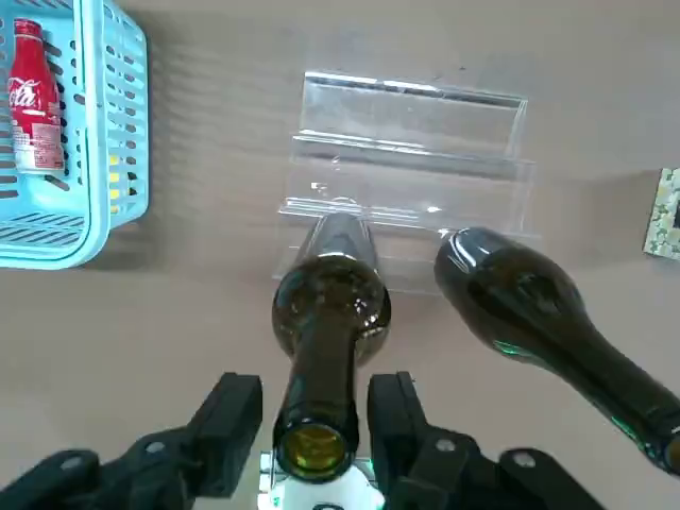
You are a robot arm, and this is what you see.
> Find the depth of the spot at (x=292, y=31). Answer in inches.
20.9 in.
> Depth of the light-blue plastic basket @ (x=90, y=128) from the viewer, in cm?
38.7 cm.
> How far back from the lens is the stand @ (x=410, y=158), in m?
0.565 m.
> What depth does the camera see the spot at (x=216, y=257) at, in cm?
59.5 cm.
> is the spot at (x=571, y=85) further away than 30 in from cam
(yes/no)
No.
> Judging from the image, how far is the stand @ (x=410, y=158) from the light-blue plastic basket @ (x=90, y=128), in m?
0.377 m.
